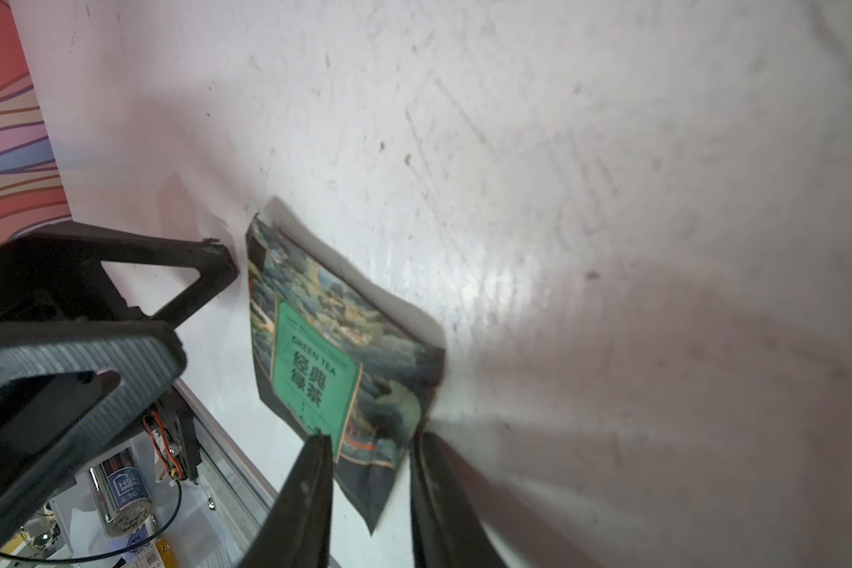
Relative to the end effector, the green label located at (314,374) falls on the left.
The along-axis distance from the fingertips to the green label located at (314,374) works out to 2.5cm.
